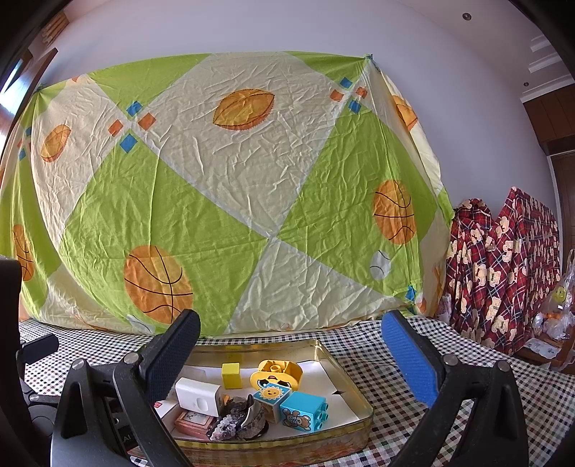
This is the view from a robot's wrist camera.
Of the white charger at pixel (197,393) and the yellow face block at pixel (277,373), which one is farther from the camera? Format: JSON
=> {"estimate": "yellow face block"}
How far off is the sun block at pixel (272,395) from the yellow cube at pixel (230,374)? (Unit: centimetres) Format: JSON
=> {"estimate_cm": 8}
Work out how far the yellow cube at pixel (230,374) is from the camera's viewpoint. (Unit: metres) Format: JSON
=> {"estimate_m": 0.25}
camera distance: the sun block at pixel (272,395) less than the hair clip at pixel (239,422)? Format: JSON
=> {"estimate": false}
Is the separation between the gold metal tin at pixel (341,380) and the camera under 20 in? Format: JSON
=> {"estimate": true}
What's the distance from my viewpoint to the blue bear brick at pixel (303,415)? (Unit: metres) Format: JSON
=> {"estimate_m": 0.17}
